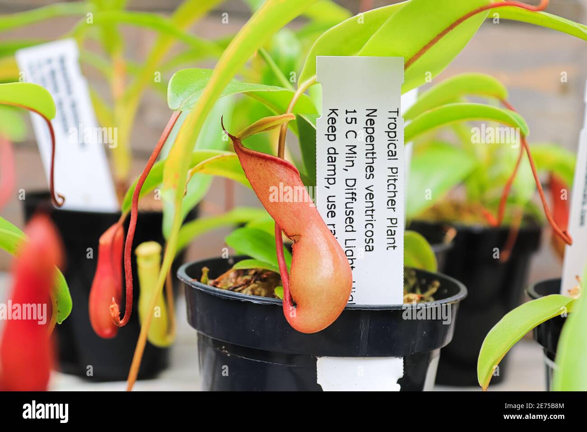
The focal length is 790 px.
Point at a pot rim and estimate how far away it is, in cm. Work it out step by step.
Position in the image: (348, 307)
Edges: (176, 274), (463, 298)
Size in the image = √((463 - 176)² + (298 - 274)²) = 288 px
Physical size ≈ 9.4 cm
Distance from the camera = focal length × physical size / size in the image = 790 × 9.4 / 288 = 25.8 cm
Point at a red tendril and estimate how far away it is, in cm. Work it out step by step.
Position in the image: (132, 226)
Edges: (115, 322), (175, 111)
Size in the image = √((175 - 115)² + (322 - 111)²) = 219 px
Physical size ≈ 6.1 cm
Distance from the camera = focal length × physical size / size in the image = 790 × 6.1 / 219 = 22.0 cm
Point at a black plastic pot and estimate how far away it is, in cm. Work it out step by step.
Position in the image: (297, 353)
Edges: (198, 334), (449, 339)
Size in the image = √((449 - 198)² + (339 - 334)²) = 251 px
Physical size ≈ 8.2 cm
Distance from the camera = focal length × physical size / size in the image = 790 × 8.2 / 251 = 25.8 cm
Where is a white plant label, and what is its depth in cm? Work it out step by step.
Position in the image: (362, 197)
Edges: (360, 58), (367, 388)
Size in the image = √((367 - 360)² + (388 - 58)²) = 330 px
Physical size ≈ 10.7 cm
Distance from the camera = focal length × physical size / size in the image = 790 × 10.7 / 330 = 25.6 cm
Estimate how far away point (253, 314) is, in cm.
25.5
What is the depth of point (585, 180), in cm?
30.7
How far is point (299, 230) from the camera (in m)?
0.23
